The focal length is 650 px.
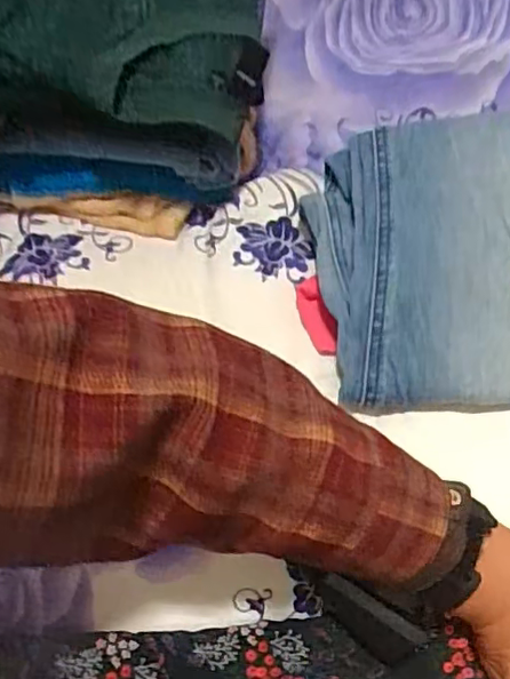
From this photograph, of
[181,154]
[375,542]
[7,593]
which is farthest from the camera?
[181,154]

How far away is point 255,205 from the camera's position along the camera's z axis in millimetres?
537

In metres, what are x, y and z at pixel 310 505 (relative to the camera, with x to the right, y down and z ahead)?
(0.024, 0.074, 0.276)

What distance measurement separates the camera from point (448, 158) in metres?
0.470

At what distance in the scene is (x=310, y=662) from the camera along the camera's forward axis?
33.5 centimetres

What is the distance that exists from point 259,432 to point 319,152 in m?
0.337

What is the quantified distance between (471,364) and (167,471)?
0.754 ft

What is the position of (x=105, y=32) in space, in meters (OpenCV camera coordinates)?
(-0.090, -0.185, 0.491)

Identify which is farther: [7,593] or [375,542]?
[7,593]

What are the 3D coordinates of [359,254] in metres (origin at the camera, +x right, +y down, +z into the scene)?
(0.073, -0.052, 0.458)

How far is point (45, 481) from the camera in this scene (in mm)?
233

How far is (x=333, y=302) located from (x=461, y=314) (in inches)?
3.36

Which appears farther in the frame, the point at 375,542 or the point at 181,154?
the point at 181,154

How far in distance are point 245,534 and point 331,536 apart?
1.53 inches

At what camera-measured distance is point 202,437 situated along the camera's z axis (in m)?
0.255

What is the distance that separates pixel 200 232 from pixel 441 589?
1.075 ft

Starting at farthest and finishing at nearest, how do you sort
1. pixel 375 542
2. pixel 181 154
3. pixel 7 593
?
1. pixel 181 154
2. pixel 7 593
3. pixel 375 542

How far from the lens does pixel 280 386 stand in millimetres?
288

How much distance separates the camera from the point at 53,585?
1.210 feet

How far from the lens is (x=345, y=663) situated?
1.108ft

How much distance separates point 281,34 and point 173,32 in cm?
15.7

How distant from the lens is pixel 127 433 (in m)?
0.243
